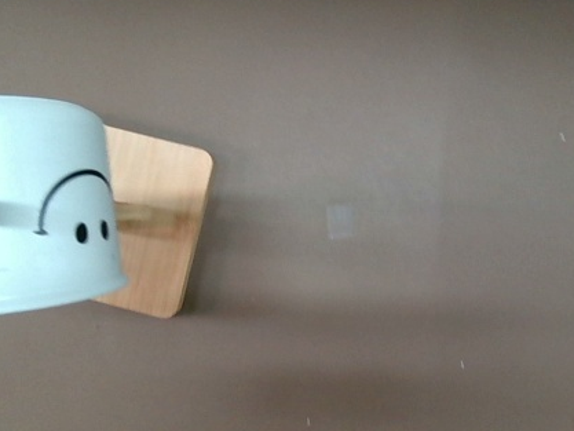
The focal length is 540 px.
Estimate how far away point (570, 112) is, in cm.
48.3
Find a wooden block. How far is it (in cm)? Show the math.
Position in the image: (164, 175)
Endpoints: (125, 307), (161, 140)
Apparent size = √((161 - 125)² + (307 - 140)²) = 171 px
True size ≈ 15.8 cm
Depth = focal length × true size / apparent size = 540 × 15.8 / 171 = 49.9 cm
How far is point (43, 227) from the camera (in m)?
0.223
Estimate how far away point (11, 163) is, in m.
0.216
